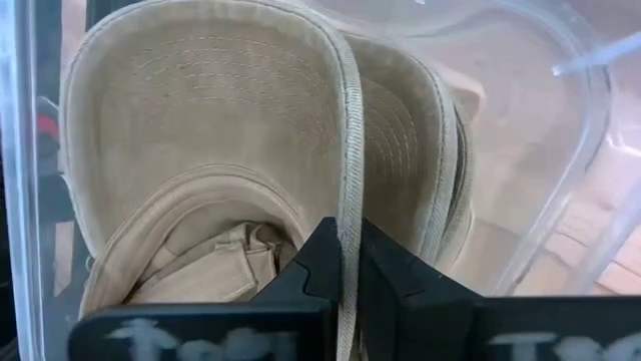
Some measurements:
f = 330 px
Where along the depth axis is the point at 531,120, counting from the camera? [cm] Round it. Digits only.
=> 18
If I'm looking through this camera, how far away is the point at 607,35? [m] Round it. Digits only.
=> 0.15
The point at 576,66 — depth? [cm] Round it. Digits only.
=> 16
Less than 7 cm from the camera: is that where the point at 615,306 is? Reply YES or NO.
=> YES.
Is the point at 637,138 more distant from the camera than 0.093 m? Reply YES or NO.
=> YES.
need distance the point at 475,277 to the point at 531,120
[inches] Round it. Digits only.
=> 4
